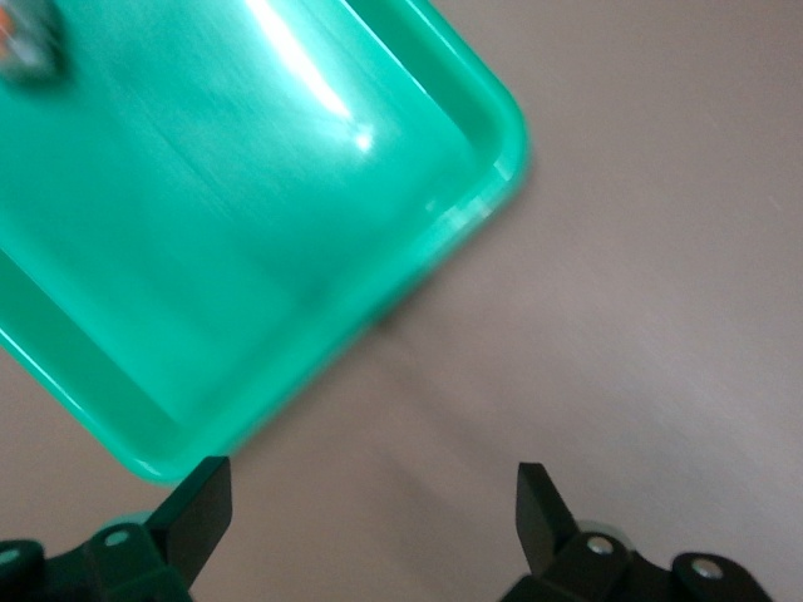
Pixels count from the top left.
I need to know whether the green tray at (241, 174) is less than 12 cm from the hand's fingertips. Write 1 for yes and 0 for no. 0
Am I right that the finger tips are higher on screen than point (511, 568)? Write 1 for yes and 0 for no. 1
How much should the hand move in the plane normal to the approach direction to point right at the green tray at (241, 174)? 6.9 cm left, 11.9 cm up
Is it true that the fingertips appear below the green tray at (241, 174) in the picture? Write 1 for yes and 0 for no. 1
